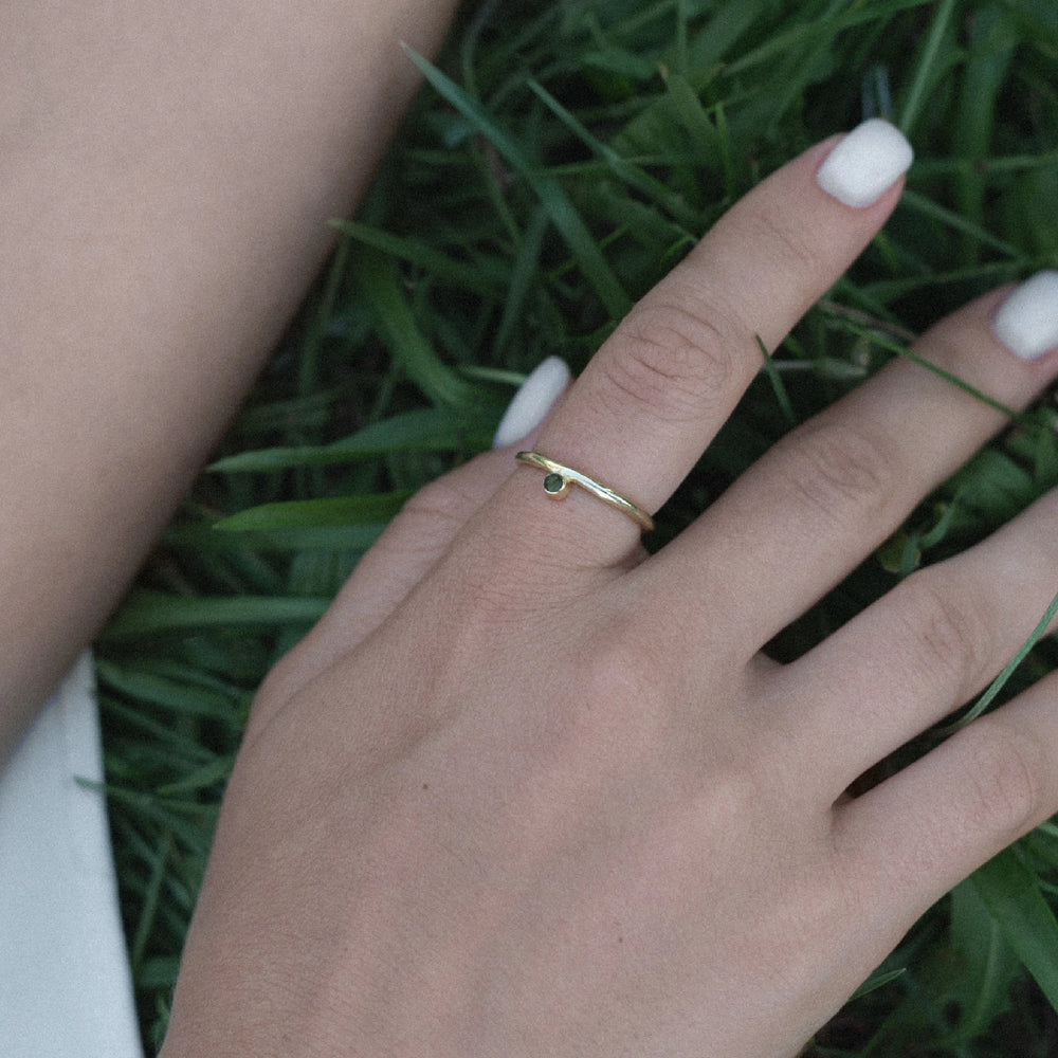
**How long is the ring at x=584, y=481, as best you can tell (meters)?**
0.018 meters

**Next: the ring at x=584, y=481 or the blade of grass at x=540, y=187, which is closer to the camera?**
the ring

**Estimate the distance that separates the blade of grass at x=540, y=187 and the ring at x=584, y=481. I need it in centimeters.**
5.3 centimeters

